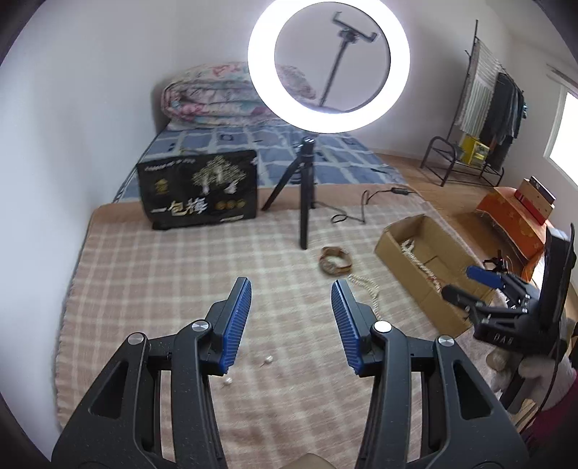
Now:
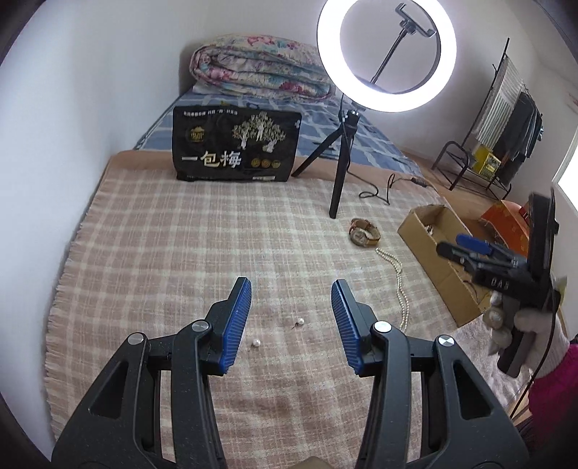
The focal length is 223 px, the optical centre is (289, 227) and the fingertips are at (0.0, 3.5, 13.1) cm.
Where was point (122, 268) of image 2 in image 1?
[111, 319]
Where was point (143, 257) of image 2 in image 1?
[128, 309]
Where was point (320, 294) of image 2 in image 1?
[289, 331]
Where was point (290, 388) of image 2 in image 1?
[261, 419]
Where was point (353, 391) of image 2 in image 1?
[326, 420]
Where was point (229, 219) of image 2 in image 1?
[200, 265]
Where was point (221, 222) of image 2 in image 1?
[193, 269]
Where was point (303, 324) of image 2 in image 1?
[272, 361]
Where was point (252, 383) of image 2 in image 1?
[226, 416]
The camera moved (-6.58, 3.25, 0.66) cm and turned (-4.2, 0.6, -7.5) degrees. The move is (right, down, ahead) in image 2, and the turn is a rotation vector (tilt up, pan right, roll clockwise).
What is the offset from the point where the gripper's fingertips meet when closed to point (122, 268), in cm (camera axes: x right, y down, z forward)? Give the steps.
In image 1: (111, 319)
Lens distortion: too large to triangulate
Depth by eye ≈ 24.2 cm
Right of the camera ≈ -23.3 cm
Down from the camera ≈ 5.7 cm
From the fingertips = (right, down, depth) − fingertips = (-23.3, 5.7, 24.2) − (0.0, 3.5, 13.1) = (-23.3, 2.2, 11.1) cm
Would the fingertips close on that exact spot? no
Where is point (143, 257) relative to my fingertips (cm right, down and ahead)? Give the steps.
In image 1: (128, 309)
Lens distortion: too large to triangulate
Depth by eye ≈ 26.5 cm
Right of the camera ≈ -20.7 cm
Down from the camera ≈ 4.3 cm
From the fingertips = (right, down, depth) − fingertips = (-20.7, 4.3, 26.5) − (0.0, 3.5, 13.1) = (-20.7, 0.8, 13.4) cm
Would the fingertips close on that exact spot? no
